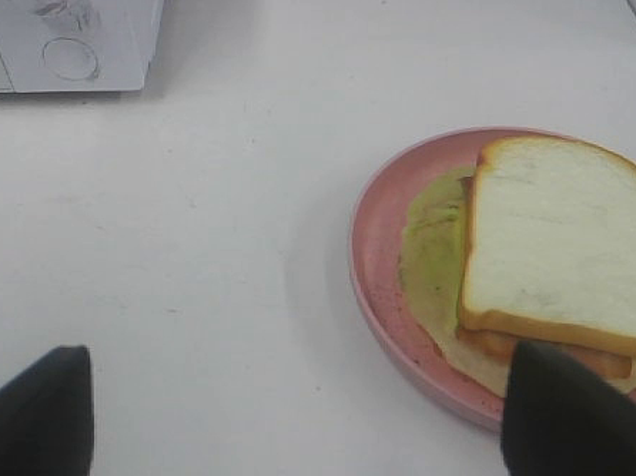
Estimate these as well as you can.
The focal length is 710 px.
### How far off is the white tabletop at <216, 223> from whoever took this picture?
Around 0.456 m.

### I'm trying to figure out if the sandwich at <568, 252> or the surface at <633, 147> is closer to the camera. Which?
The sandwich at <568, 252>.

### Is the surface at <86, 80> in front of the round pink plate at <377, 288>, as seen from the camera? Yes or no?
No.

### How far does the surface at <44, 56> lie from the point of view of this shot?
Around 0.478 m.

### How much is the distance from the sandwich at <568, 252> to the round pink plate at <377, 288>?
Around 0.107 m.

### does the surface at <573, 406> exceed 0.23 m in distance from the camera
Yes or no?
No.

